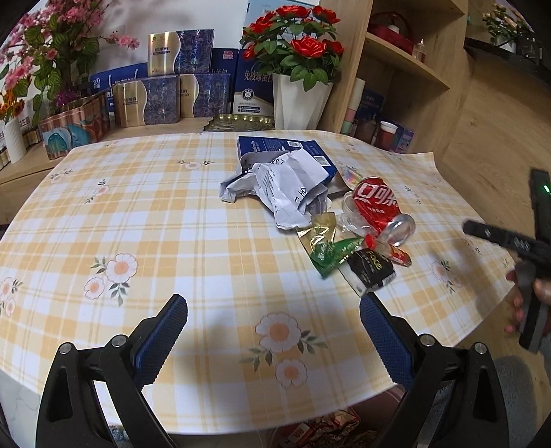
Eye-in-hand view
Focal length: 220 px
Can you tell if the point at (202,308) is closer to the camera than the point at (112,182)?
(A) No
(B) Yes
(B) Yes
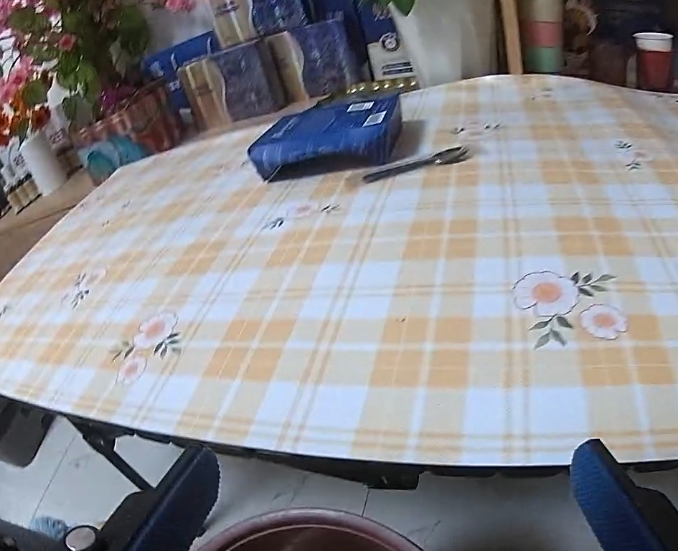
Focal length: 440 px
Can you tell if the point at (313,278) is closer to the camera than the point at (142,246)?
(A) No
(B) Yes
(B) Yes
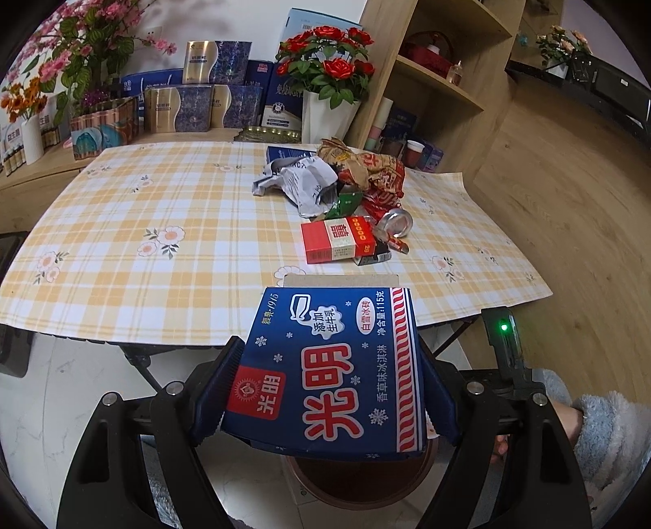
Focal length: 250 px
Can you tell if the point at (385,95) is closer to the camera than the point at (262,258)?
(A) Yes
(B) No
(B) No
